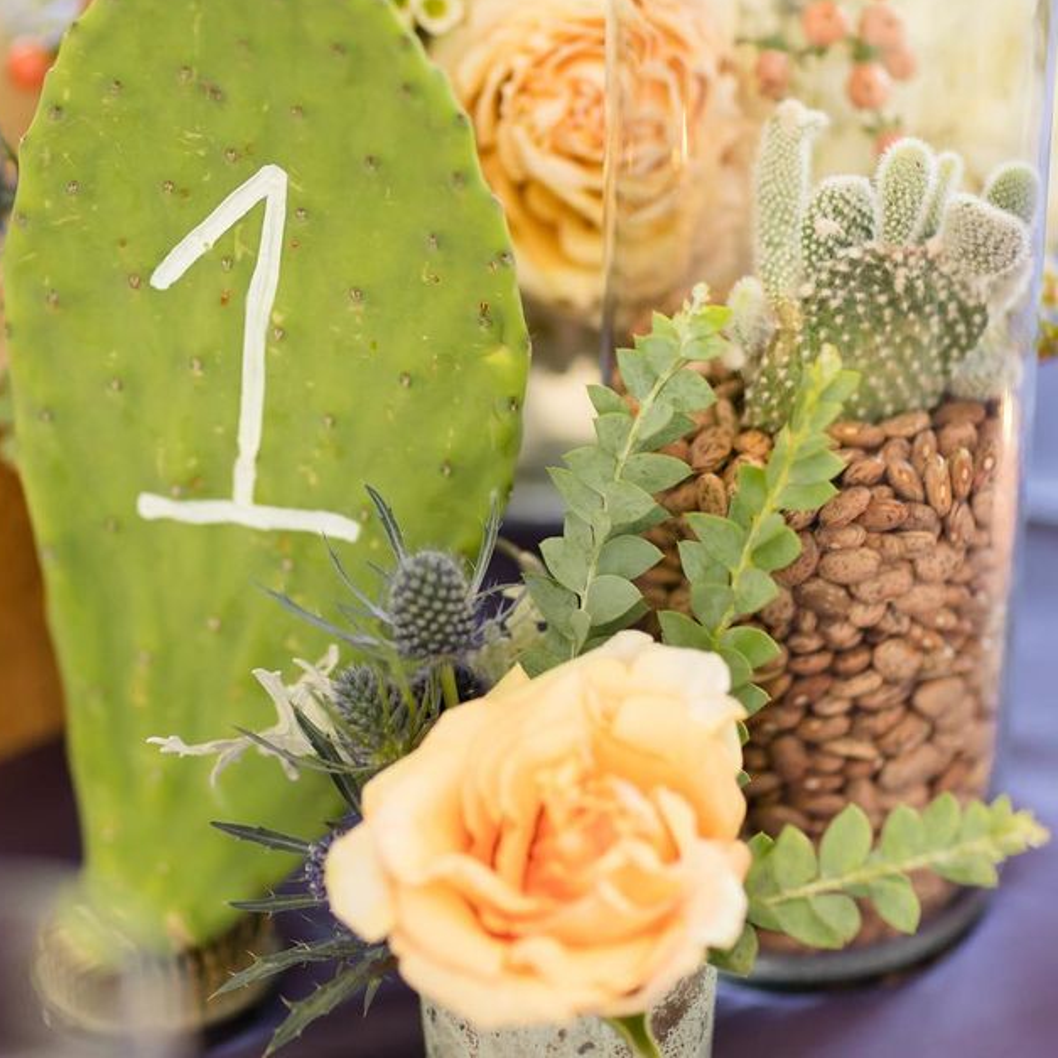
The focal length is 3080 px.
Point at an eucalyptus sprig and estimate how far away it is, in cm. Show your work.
Position in the image: (760, 535)
Edges: (712, 650), (834, 353)
Apparent span = √((834 - 712)² + (650 - 353)²) = 321 px
True span ≈ 6.7 cm
Distance from the camera = focal length · true span / apparent span = 3080 · 6.7 / 321 = 64.3 cm
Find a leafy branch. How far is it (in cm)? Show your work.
Position in the image: (623, 485)
Edges: (545, 667), (697, 292)
Apparent span = √((697 - 545)² + (667 - 292)²) = 405 px
True span ≈ 8.4 cm
Distance from the camera = focal length · true span / apparent span = 3080 · 8.4 / 405 = 63.9 cm
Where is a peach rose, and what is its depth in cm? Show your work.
Position in the image: (559, 839)
Edges: (390, 947), (741, 714)
Apparent span = √((741 - 390)² + (947 - 714)²) = 421 px
True span ≈ 7.9 cm
Distance from the camera = focal length · true span / apparent span = 3080 · 7.9 / 421 = 57.8 cm
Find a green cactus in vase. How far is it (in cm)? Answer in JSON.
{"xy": [240, 372], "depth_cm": 69.3}
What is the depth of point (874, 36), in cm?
68.1
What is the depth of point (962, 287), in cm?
67.7
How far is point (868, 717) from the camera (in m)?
0.704
